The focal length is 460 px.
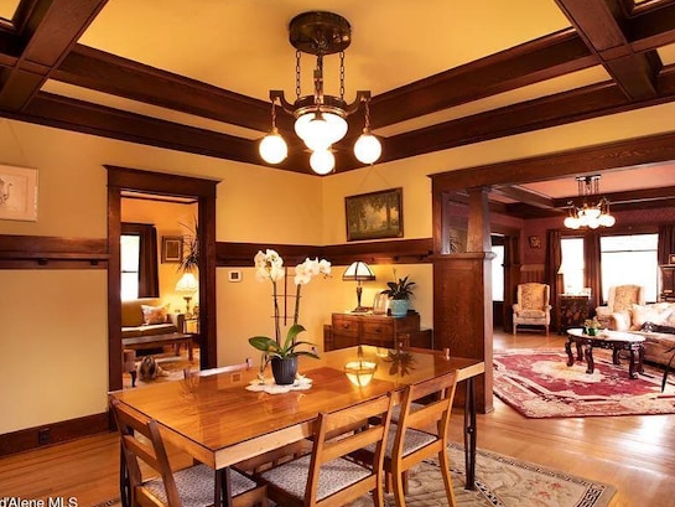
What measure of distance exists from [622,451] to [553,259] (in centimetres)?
693

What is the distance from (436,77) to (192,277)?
619 cm

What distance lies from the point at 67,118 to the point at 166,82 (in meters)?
0.97

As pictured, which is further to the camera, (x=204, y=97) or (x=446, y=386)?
(x=204, y=97)

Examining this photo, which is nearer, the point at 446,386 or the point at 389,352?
the point at 446,386

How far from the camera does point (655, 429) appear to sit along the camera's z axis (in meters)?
3.77

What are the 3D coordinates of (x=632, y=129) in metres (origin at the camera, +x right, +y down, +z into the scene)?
(2.23, -0.94, 3.43)

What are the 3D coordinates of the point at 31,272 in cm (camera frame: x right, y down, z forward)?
(-234, 14, 357)

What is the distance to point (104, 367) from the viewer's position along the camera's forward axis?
388cm

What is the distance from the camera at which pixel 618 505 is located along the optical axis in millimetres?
2573

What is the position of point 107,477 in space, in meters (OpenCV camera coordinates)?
(-1.52, 1.48, 3.05)

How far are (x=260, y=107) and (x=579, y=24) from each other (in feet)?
8.40

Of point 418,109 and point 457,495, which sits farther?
point 418,109

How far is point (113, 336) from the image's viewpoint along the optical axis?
3.93 meters

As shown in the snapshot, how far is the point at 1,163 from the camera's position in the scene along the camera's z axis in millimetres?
3463

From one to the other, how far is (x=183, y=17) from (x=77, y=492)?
290 centimetres

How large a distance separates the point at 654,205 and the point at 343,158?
6.56 m

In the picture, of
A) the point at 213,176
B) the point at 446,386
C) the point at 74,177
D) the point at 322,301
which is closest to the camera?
the point at 446,386

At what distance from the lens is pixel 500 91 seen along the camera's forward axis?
3301 mm

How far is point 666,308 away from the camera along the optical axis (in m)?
6.71

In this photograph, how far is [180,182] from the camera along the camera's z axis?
436 cm

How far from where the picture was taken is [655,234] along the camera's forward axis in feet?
28.3

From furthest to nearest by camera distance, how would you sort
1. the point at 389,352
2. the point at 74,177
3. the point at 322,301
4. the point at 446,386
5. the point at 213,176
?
the point at 322,301, the point at 213,176, the point at 74,177, the point at 389,352, the point at 446,386
